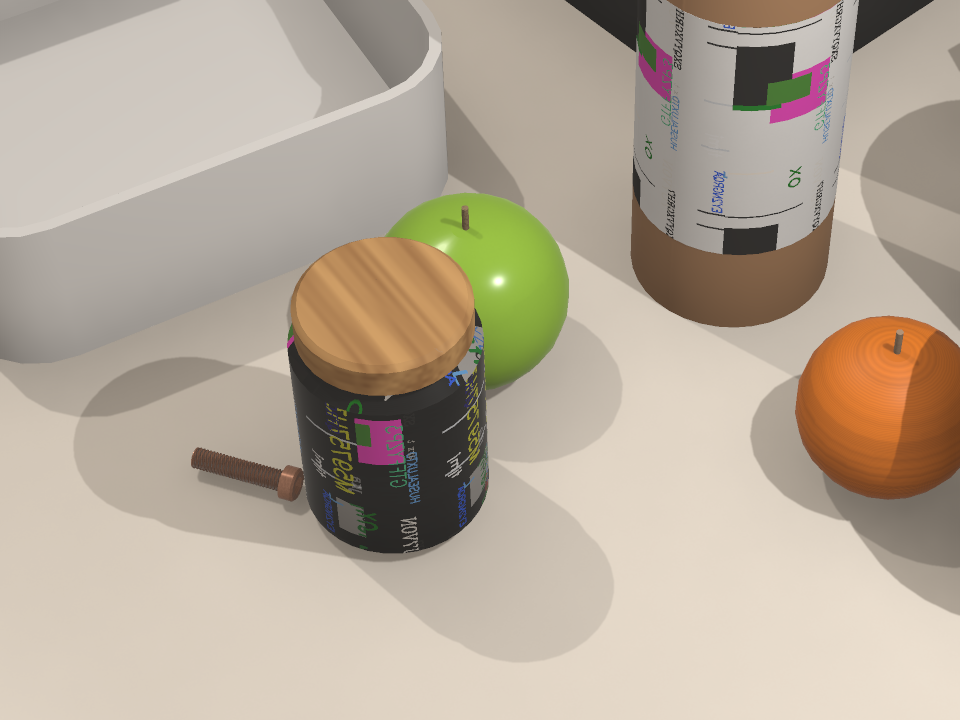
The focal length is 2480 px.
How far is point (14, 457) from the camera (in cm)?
90.3
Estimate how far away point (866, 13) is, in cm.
102.0
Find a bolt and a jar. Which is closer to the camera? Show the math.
Bolt: at (251, 472), depth ≈ 88.4 cm
Jar: at (389, 394), depth ≈ 80.2 cm
Depths: 80.2 < 88.4
Closer: jar
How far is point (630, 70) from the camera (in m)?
1.029
